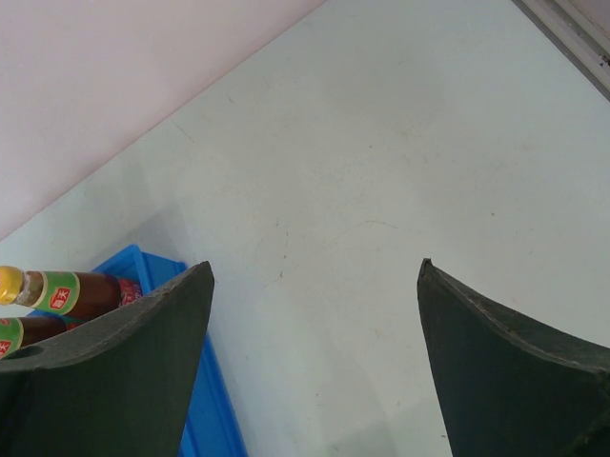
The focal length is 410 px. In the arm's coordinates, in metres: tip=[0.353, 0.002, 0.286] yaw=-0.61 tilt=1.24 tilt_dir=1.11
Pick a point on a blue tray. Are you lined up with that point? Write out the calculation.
Blue tray: pixel (212, 437)
Spot straight below the gripper: (430, 327)
Error right in the image ≈ -0.208 m
Error up in the image ≈ -0.100 m
Image right, in the arm's axes = (cos(yaw), sin(yaw)) = (cos(-0.61), sin(-0.61)) = (0.820, -0.573)
Image up, in the arm's axes = (-sin(yaw), cos(yaw)) = (0.573, 0.820)
Move = error right × image right + error up × image up = -0.208 × (0.820, -0.573) + (-0.100) × (0.573, 0.820) = (-0.228, 0.037) m
New position = tip + move = (0.353, 0.002) + (-0.228, 0.037) = (0.125, 0.039) m
Distance to move = √((-0.228)² + 0.037²) = 0.231 m
Lined up (within 0.02 m)? 0.231 ≥ 0.02, so no
